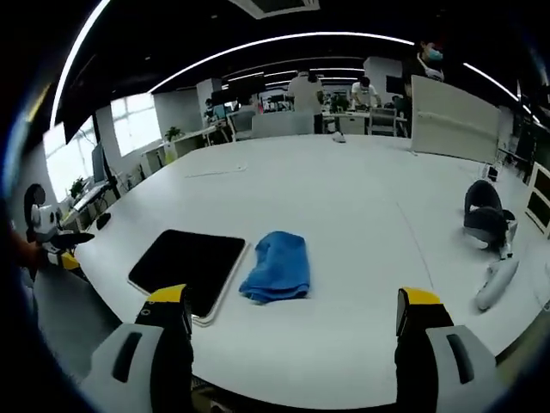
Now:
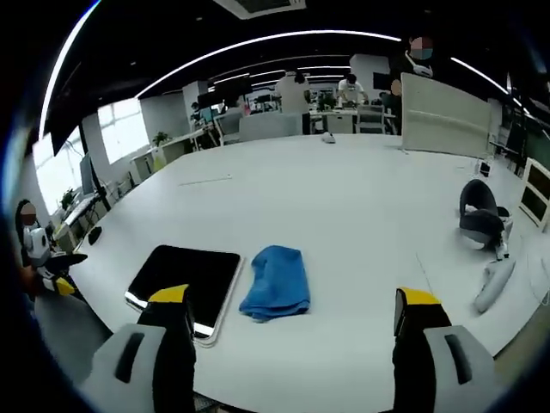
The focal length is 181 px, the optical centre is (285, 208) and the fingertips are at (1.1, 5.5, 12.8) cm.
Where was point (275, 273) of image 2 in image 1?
[277, 256]
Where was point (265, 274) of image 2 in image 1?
[268, 257]
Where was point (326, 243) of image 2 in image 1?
[329, 233]
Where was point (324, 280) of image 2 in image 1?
[325, 267]
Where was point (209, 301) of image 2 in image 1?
[210, 283]
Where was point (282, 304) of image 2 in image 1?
[282, 286]
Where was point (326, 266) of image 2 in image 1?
[329, 254]
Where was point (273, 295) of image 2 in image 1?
[274, 277]
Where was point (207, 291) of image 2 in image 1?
[209, 273]
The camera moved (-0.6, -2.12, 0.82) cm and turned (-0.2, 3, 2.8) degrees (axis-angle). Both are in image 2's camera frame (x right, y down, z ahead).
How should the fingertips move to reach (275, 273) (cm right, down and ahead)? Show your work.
Same point in image 1: (277, 256)
Lens distortion: too large to triangulate
Depth by eye ≈ 23.0 cm
Right of the camera ≈ -1.3 cm
Down from the camera ≈ 8.6 cm
From the fingertips = (right, down, depth) − fingertips = (-1.3, 8.6, 23.0) − (1.1, 5.5, 12.8) = (-2.4, 3.1, 10.2) cm
Is that point where the fingertips would close? no
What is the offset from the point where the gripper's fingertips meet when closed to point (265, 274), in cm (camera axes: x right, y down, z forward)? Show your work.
Same point in image 1: (268, 257)
Lens distortion: too large to triangulate
Depth by eye ≈ 22.9 cm
Right of the camera ≈ -2.6 cm
Down from the camera ≈ 8.7 cm
From the fingertips = (right, down, depth) − fingertips = (-2.6, 8.7, 22.9) − (1.1, 5.5, 12.8) = (-3.7, 3.2, 10.1) cm
Is that point where the fingertips would close? no
